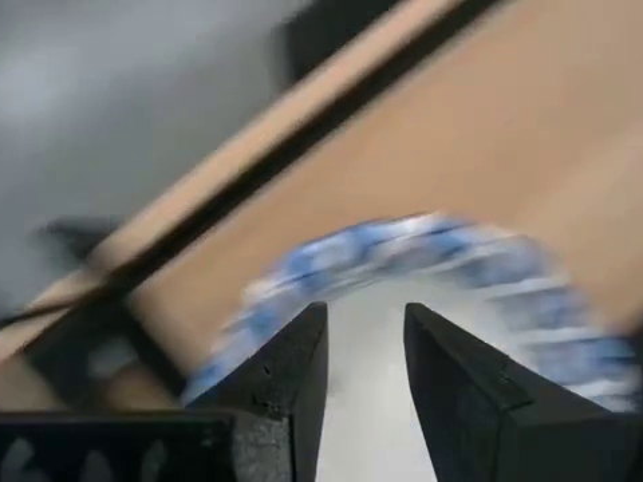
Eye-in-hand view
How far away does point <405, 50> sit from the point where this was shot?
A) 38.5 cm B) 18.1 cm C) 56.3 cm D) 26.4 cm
D) 26.4 cm
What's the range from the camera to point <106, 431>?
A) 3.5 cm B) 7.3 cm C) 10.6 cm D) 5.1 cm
A) 3.5 cm
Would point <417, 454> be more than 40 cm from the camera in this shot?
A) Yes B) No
B) No
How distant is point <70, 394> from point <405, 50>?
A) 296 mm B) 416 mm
A) 296 mm
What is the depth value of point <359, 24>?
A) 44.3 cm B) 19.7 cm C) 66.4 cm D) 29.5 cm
D) 29.5 cm
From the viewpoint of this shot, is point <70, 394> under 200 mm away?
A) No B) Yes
A) No
